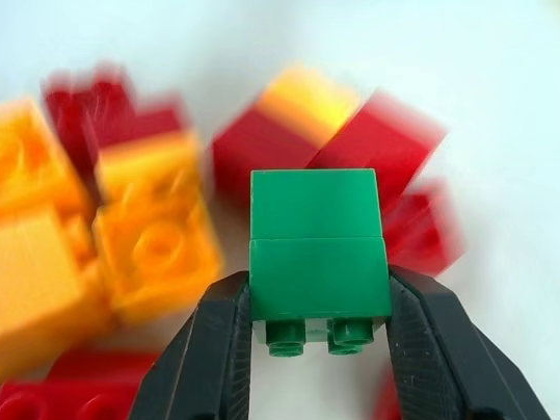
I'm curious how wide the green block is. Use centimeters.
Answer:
roughly 3.1 cm
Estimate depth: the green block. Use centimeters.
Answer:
roughly 9.3 cm
